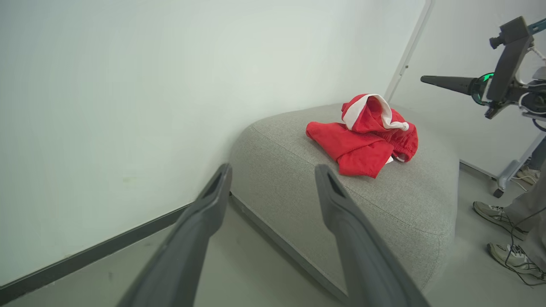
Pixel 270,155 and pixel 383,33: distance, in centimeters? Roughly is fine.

100 cm

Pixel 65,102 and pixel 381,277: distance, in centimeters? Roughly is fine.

47 cm

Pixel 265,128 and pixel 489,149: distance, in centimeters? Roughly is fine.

165 cm

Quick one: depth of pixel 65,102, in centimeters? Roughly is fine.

32 cm

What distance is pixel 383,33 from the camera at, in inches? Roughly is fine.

40 in

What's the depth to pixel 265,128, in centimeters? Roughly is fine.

55 cm

